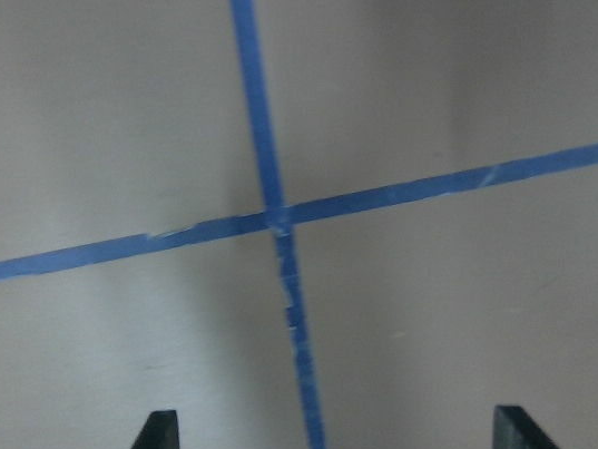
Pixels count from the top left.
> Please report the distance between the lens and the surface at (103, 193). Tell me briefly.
Around 9.7 in.
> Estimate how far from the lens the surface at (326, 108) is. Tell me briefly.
Approximately 9.6 in.
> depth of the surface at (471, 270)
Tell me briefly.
Somewhere near 10.4 in.
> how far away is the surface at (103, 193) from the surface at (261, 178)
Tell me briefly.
3.0 in
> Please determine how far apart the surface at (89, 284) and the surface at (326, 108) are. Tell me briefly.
About 5.7 in, straight-line.
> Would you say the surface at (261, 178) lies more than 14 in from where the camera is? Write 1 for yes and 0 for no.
0
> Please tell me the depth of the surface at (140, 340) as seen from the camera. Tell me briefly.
Roughly 10.4 in.
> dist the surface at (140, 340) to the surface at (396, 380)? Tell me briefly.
Close to 5.4 in.
